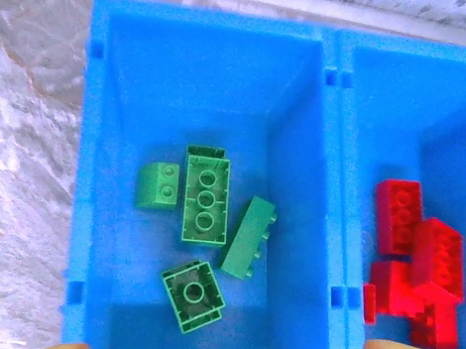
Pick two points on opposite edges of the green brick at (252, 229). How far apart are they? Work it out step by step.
True size ≈ 6.2 cm
Opposite edges: (232, 274), (266, 201)
Size in pixels = √((266 - 232)² + (274 - 201)²) = 81 px
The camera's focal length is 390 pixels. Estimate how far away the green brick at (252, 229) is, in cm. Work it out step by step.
Depth = focal length × true size / size in pixels = 390 × 6.2 / 81 = 29.9 cm
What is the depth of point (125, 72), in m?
0.275
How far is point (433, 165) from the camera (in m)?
0.351
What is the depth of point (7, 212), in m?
0.302
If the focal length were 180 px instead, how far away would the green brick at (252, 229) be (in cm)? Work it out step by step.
Depth = focal length × true size / size in pixels = 180 × 6.2 / 81 = 13.8 cm
